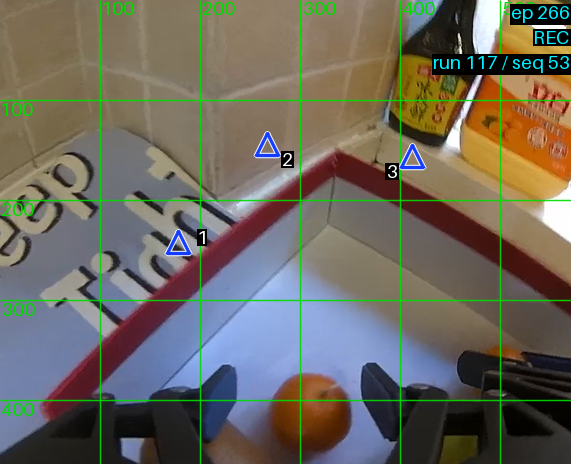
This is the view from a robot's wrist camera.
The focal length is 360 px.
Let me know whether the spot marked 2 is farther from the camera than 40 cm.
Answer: No.
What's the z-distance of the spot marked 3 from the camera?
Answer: 39.1 cm.
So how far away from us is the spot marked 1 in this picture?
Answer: 23.3 cm.
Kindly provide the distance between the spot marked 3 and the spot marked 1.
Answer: 28.5 cm.
